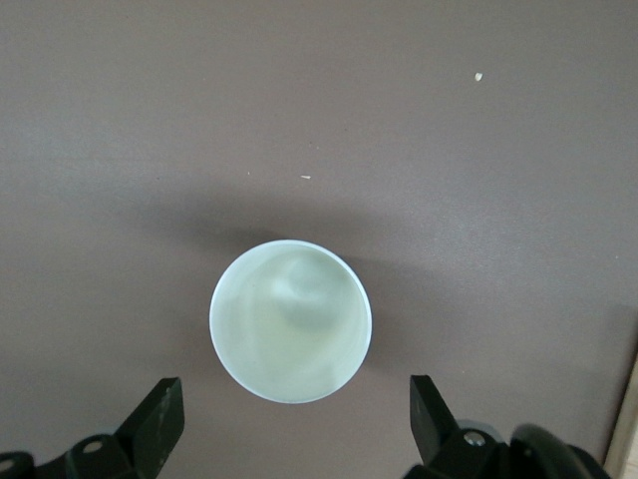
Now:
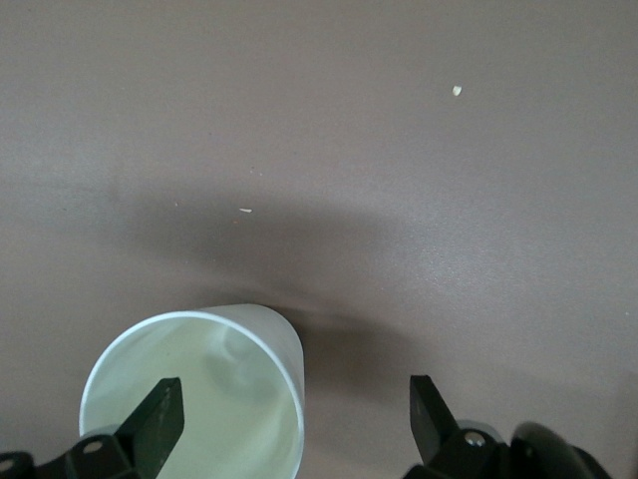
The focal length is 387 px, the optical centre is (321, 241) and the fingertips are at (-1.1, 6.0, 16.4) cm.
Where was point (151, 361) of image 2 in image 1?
[246, 288]
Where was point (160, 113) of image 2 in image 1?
[235, 99]
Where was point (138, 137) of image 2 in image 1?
[216, 119]
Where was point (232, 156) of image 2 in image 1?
[294, 133]
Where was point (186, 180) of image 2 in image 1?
[257, 153]
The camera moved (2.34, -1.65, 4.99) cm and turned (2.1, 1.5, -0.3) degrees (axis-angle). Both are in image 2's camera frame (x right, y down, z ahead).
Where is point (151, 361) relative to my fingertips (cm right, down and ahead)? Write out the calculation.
Same point in image 1: (246, 288)
Lens distortion: small
Corrected for the turn = (246, 288) rotated by (-2.1, -1.5, 0.3) degrees = (235, 302)
Shift in x = 235 - 151 = 84 px
Pixels from centre = 235 - 321 = -86 px
Depth = (focal length * move right - pixels from centre * move ahead) / shift = (387 * 2.34 - (-86) * 4.99) / 84 = (905.58 - (-429.14)) / 84 = 1334.72 / 84 = 15.9 cm
Right of the camera = (x - centre x) * depth / focal length = (151 - 321) * 15.9 / 387 = -7.0 cm
Down from the camera = (y - centre y) * depth / focal length = (361 - 241) * 15.9 / 387 = 4.9 cm
Offset = (right, down, depth) - fingertips = (-7.0, 4.9, 15.9) - (-1.1, 6.0, 16.4) = (-5.9, -1.1, -0.5) cm
Between the fingers? no
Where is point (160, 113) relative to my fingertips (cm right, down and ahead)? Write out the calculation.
Same point in image 1: (235, 99)
Lens distortion: small
Corrected for the turn = (235, 99) rotated by (-2.1, -1.5, 0.3) degrees = (226, 114)
Shift in x = 226 - 160 = 66 px
Pixels from centre = 226 - 321 = -95 px
Depth = (focal length * move right - pixels from centre * move ahead) / shift = (387 * 2.34 - (-95) * 4.99) / 66 = (905.58 - (-474.05)) / 66 = 1379.63 / 66 = 20.9 cm
Right of the camera = (x - centre x) * depth / focal length = (160 - 321) * 20.9 / 387 = -8.7 cm
Down from the camera = (y - centre y) * depth / focal length = (113 - 241) * 20.9 / 387 = -6.9 cm
Offset = (right, down, depth) - fingertips = (-8.7, -6.9, 20.9) - (-1.1, 6.0, 16.4) = (-7.6, -12.9, 4.5) cm
Between the fingers? no
